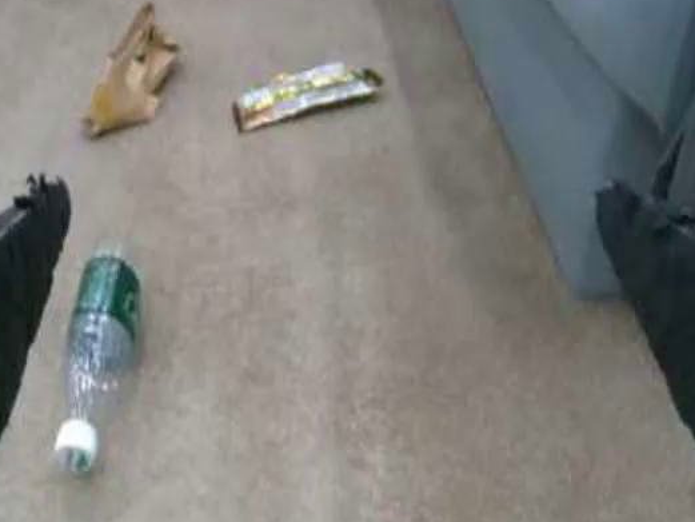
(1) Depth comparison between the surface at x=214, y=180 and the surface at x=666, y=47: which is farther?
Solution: the surface at x=214, y=180
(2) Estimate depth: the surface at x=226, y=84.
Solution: ~920 mm
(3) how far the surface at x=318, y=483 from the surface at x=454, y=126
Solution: ~454 mm
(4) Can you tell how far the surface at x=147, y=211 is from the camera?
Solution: ~745 mm
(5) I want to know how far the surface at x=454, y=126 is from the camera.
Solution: ~868 mm
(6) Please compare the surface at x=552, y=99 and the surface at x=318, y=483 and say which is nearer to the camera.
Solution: the surface at x=318, y=483
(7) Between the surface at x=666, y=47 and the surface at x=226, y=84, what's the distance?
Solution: ~596 mm
